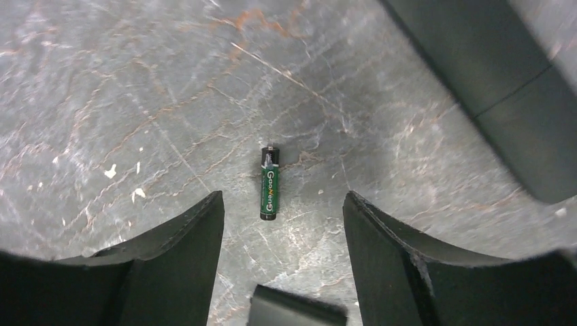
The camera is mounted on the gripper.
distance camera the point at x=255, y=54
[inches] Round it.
about 6 inches

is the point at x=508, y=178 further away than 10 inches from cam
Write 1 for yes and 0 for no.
0

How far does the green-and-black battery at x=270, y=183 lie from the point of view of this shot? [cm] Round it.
about 17 centimeters

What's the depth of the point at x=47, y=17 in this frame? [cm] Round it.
about 19 centimeters

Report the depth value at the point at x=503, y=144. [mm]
about 139 millimeters

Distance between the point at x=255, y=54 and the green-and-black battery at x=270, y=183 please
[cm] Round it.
about 7 centimeters

